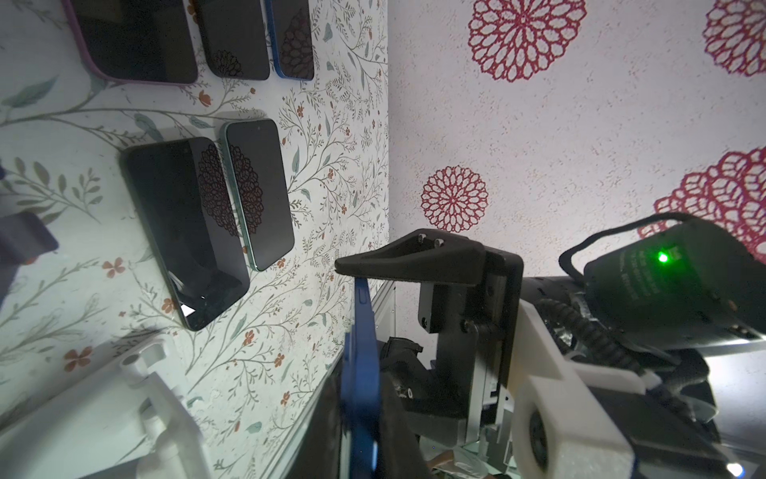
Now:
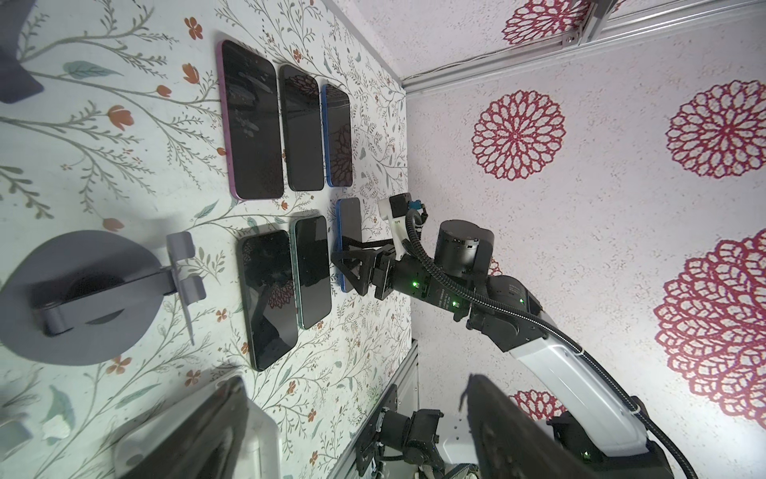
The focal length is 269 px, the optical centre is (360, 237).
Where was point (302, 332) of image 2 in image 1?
[256, 274]
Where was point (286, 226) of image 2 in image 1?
[212, 133]
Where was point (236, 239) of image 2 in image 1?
[117, 150]
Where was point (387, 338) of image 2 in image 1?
hidden
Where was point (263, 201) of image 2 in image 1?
[162, 88]
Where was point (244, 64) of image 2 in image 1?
out of view
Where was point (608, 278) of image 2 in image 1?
[598, 197]
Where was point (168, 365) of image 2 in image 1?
[19, 351]
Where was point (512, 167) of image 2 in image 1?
[514, 64]
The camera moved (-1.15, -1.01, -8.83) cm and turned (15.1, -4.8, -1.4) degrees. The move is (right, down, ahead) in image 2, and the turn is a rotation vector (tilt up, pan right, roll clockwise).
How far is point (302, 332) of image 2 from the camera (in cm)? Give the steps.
Match in image 1: (256, 274)
Lens distortion: small
With the camera's turn undone = (256, 274) rotated by (-15.1, 4.8, 1.4) degrees = (273, 346)
Disparity in x = 273 - 302 = -29 px
Pixels from centre = 273 - 360 = -87 px
Depth = (focal length × move right - pixels from centre × move ahead) / disparity = (269 × (-1.15) - (-87) × (-8.83)) / (-29) = (-309.35 - 768.21) / (-29) = -1077.56 / (-29) = 37.2 cm
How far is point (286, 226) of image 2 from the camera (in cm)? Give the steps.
Match in image 1: (212, 133)
Lens distortion: small
With the camera's turn undone = (212, 133) rotated by (-15.1, 4.8, 1.4) degrees = (250, 208)
Disparity in x = 250 - 286 = -36 px
Pixels from centre = 250 - 360 = -110 px
Depth = (focal length × move right - pixels from centre × move ahead) / disparity = (269 × (-1.15) - (-110) × (-8.83)) / (-36) = (-309.35 - 971.3) / (-36) = -1280.65 / (-36) = 35.6 cm
